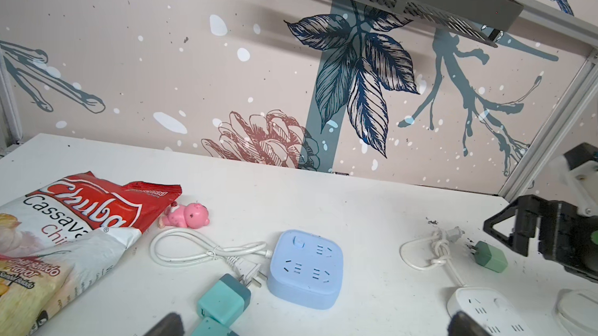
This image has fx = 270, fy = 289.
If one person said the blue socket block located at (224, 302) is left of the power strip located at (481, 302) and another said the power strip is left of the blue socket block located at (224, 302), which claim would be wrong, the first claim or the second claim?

The second claim.

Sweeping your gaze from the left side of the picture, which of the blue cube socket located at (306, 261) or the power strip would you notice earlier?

The blue cube socket.

